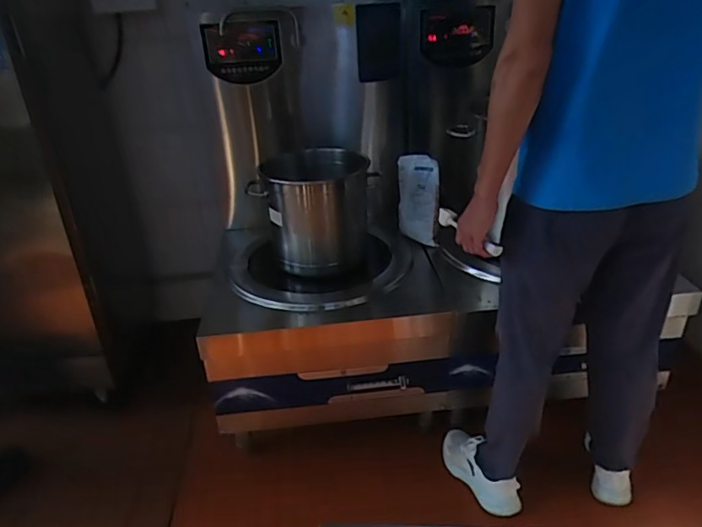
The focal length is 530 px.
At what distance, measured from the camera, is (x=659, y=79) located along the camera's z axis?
3.157 feet

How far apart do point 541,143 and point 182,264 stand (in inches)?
65.52

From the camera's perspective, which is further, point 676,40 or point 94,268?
point 94,268

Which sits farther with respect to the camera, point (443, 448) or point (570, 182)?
point (443, 448)

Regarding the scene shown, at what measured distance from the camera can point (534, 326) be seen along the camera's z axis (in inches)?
47.46

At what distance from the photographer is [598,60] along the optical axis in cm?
91.3

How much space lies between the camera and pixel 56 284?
2.064 metres

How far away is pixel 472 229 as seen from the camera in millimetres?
1054

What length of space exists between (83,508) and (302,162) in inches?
45.49

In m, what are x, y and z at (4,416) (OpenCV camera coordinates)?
(-1.076, 0.476, 1.656)

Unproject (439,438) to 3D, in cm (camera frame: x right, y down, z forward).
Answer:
(25.2, 50.0, 152.1)

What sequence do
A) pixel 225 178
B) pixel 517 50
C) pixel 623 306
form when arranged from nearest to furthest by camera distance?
pixel 517 50
pixel 623 306
pixel 225 178

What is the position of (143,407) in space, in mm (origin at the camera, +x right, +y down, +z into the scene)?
(-690, 479, 1775)

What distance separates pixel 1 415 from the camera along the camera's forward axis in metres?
1.652

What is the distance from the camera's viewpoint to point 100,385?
173.8 centimetres

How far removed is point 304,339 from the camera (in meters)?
1.328

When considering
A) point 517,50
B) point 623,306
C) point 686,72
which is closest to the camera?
point 517,50

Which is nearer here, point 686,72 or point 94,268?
point 686,72

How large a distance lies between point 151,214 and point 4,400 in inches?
31.10

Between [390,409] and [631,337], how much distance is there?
2.092 ft

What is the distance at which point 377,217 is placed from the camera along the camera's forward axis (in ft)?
5.381

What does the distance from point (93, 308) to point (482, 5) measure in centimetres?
149.7

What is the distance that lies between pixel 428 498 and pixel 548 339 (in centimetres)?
55.4
